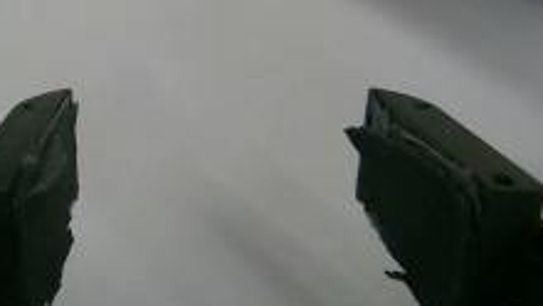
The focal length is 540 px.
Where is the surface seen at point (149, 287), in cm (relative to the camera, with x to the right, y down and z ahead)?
(-3.4, 3.7, 14.7)

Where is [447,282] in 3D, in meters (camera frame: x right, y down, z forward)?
(0.024, 0.018, 0.082)

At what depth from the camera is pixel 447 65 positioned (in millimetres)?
183

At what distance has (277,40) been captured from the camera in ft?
0.591

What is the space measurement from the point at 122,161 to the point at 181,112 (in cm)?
2.4

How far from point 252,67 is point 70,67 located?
6.1 cm

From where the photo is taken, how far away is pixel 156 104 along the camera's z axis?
16.7 cm

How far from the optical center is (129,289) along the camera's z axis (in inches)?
5.77

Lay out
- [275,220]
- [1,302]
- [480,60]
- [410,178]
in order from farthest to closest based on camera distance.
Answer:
[480,60], [275,220], [410,178], [1,302]

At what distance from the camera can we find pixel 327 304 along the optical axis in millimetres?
152

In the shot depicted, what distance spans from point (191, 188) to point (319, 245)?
1.55 inches

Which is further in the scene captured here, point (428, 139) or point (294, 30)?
point (294, 30)

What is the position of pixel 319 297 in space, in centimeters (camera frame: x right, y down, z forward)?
(1.2, 3.8, 15.2)

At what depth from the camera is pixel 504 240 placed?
0.254 ft

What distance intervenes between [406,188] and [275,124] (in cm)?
8.2

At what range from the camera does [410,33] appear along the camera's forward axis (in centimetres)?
18.6

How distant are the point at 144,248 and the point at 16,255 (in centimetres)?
8.5

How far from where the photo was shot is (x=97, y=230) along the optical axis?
15.1 centimetres

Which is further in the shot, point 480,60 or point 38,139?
point 480,60

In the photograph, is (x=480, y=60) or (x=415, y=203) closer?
(x=415, y=203)

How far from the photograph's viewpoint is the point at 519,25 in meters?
0.191

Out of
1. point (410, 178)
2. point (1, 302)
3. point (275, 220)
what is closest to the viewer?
point (1, 302)

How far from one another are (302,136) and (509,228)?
95 mm
